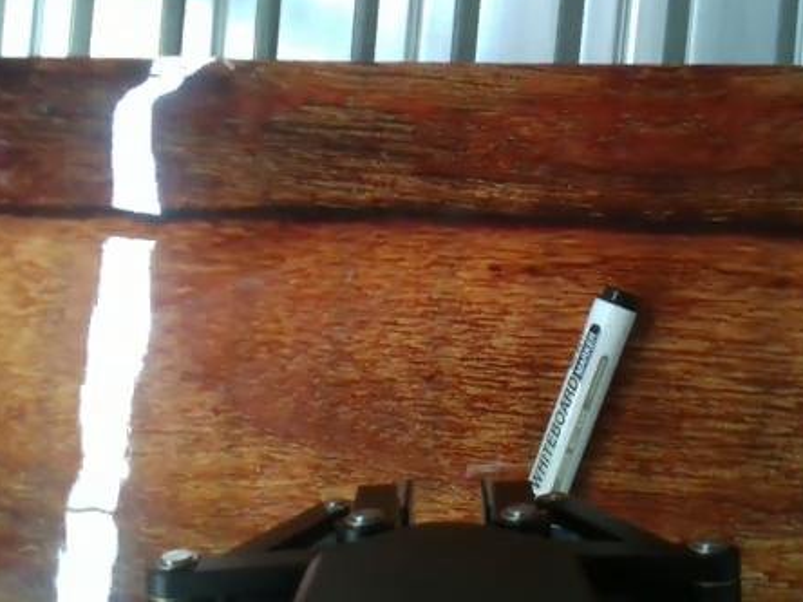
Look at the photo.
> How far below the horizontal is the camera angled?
78 deg
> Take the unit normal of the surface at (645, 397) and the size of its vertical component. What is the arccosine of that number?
0 deg
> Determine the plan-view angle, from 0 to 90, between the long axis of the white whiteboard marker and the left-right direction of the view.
69 deg
